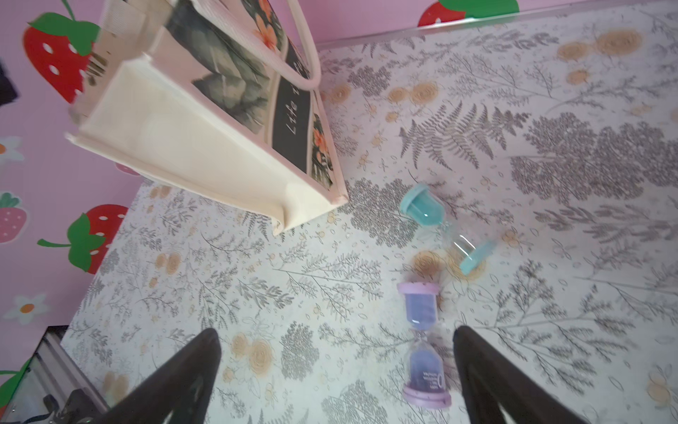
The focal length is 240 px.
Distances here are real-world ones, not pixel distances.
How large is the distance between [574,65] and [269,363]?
1.731 feet

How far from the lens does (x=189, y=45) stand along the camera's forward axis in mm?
181

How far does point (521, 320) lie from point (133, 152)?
1.274 ft

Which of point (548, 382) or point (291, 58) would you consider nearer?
point (548, 382)

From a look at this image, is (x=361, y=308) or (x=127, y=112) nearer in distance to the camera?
(x=127, y=112)

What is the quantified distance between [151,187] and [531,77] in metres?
0.766

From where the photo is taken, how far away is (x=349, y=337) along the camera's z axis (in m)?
0.291

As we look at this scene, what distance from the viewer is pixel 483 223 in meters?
0.276

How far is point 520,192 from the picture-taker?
271mm

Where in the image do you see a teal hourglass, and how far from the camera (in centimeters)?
(425, 207), 27.5 centimeters

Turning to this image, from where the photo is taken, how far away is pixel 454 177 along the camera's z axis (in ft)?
1.004

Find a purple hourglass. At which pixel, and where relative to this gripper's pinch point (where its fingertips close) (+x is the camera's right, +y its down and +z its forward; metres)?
(424, 345), offset (0.090, 0.078, 0.144)

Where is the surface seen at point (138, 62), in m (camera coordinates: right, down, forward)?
(-0.127, -0.088, 0.154)

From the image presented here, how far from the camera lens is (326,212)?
36.2cm

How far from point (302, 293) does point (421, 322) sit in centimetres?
16.3

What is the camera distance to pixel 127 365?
1.374 feet

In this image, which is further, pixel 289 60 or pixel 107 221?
pixel 107 221

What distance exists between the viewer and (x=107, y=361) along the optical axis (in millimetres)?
440

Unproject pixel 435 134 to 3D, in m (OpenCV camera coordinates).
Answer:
(0.142, -0.097, 0.336)
